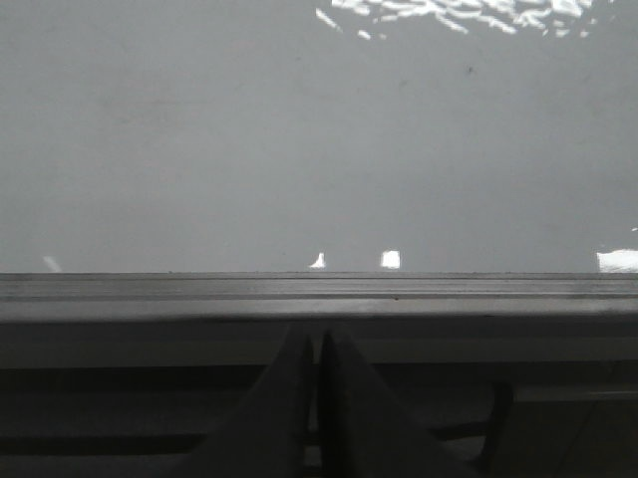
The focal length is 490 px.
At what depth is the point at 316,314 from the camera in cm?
20.1

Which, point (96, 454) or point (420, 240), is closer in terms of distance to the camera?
point (420, 240)

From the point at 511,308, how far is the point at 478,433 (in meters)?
0.154

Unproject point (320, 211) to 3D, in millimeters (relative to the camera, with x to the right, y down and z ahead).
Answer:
(0, -3, 211)

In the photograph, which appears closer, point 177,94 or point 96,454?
point 177,94

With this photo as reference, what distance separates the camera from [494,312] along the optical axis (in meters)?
0.208

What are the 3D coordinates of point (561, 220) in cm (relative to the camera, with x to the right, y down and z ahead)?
(10.7, 0.1, 22.0)

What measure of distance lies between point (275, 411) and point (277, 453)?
11 mm

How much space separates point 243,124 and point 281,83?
0.025 meters

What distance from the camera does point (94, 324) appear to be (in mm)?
194

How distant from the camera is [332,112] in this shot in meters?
0.214

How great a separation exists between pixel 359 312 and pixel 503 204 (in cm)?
8.0

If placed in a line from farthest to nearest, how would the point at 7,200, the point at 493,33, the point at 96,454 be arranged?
the point at 96,454, the point at 493,33, the point at 7,200

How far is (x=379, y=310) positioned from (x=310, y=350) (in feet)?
0.360

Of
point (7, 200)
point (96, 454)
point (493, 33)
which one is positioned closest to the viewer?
point (7, 200)

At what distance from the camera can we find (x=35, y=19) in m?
0.206

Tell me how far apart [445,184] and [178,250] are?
118mm

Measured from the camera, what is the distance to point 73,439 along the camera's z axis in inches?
11.40

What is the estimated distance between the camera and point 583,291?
216mm

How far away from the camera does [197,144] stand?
0.208m

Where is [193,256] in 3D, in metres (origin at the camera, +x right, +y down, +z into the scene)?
(-0.052, 0.016, 0.205)

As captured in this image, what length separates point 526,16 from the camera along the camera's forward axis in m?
0.225

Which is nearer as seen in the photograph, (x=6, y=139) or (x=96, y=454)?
(x=6, y=139)
